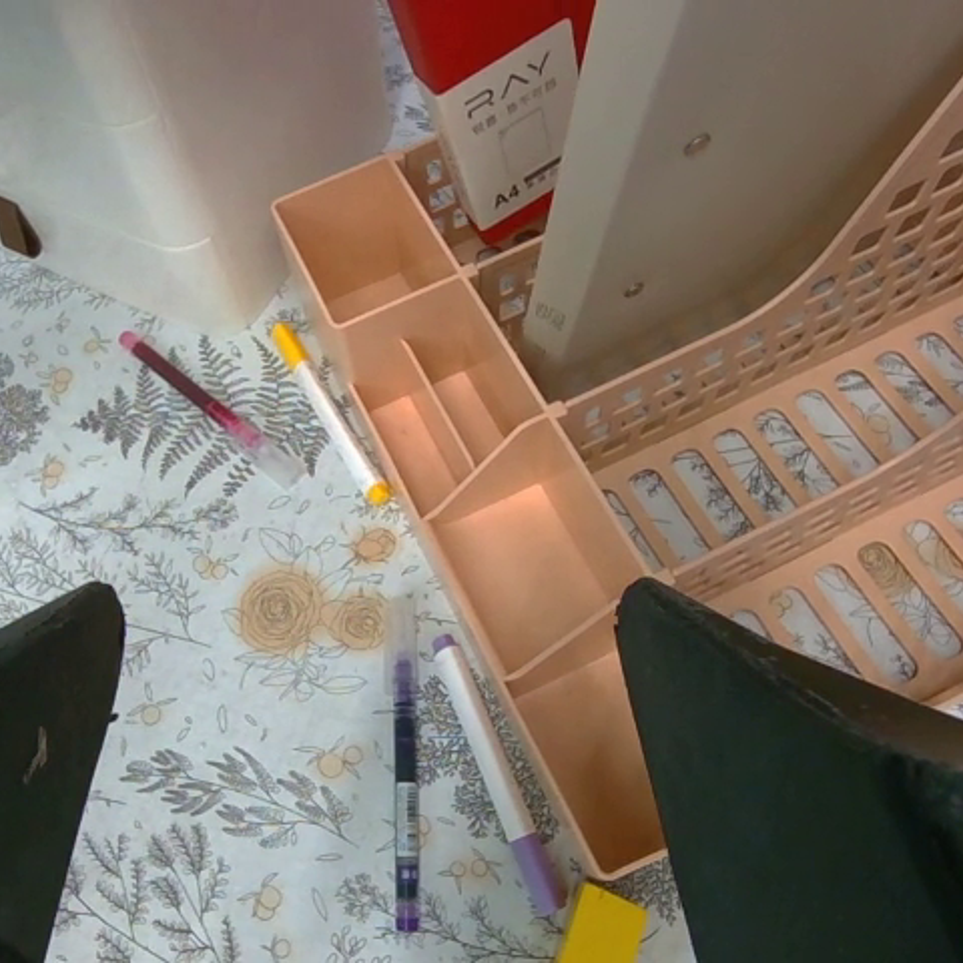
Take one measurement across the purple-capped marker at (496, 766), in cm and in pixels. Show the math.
Physical size: about 12.3 cm
Edges: (443, 634), (555, 912)
Apparent size = sqrt((555 - 443)^2 + (912 - 634)^2) = 300 px
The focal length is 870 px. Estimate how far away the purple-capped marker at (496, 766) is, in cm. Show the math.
Depth = focal length * physical size / apparent size = 870 * 12.3 / 300 = 35.7 cm
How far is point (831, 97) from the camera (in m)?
0.27
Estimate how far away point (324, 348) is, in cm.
44.8
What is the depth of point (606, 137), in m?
0.26
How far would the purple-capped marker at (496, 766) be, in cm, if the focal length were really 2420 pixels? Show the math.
Depth = focal length * physical size / apparent size = 2420 * 12.3 / 300 = 99.2 cm
